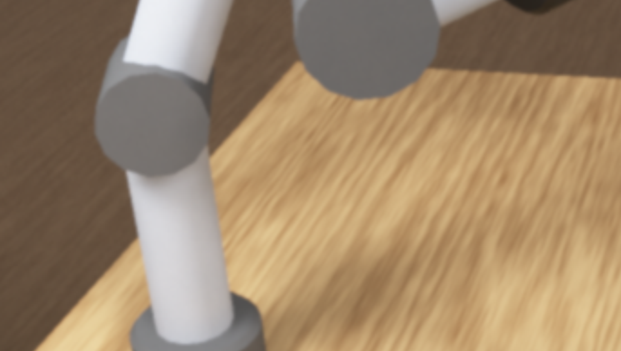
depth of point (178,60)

Looks like 63.0 cm.

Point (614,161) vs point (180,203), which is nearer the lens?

Point (180,203) is nearer.

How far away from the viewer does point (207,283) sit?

About 69.4 cm from the camera.

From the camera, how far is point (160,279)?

Somewhere near 69.1 cm.

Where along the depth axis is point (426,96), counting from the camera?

Its depth is about 103.5 cm.

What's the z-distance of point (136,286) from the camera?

About 82.9 cm from the camera.

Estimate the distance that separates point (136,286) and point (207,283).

Straight line: 14.7 cm.

